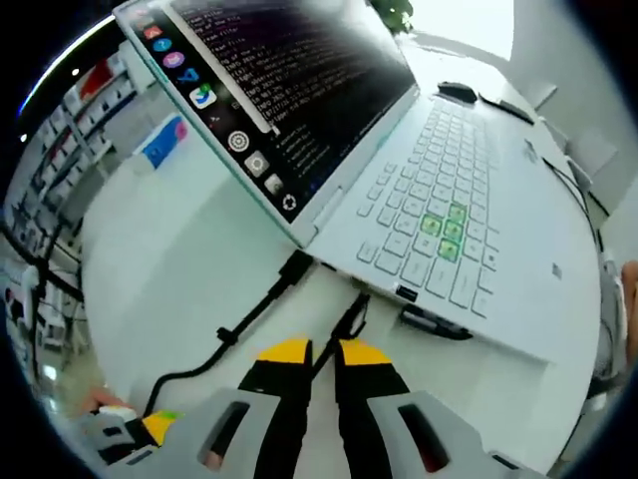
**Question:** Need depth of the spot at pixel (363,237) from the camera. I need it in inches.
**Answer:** Its depth is about 5.7in.

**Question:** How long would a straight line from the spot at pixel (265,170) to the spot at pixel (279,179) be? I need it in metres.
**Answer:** The distance is about 0.011m.

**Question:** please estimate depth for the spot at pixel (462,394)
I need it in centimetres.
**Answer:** 9.4cm.

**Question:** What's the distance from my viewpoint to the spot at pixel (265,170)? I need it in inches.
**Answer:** Close to 4.5in.

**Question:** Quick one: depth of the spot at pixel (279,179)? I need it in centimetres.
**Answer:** It's 12.1cm away.

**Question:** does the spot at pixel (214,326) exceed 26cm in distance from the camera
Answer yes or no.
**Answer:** no

